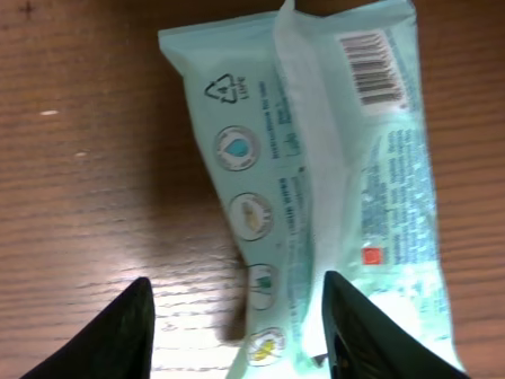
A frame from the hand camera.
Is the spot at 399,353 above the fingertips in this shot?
No.
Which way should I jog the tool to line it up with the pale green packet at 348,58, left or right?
Right for the pale green packet at 348,58.
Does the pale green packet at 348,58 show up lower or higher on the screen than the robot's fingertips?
In the photo, the pale green packet at 348,58 appears higher than the robot's fingertips.
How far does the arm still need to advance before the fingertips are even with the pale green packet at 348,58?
Approx. 4.6 centimeters.
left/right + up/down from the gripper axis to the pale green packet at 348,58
You'd move 3.6 centimeters right and 5.7 centimeters up.
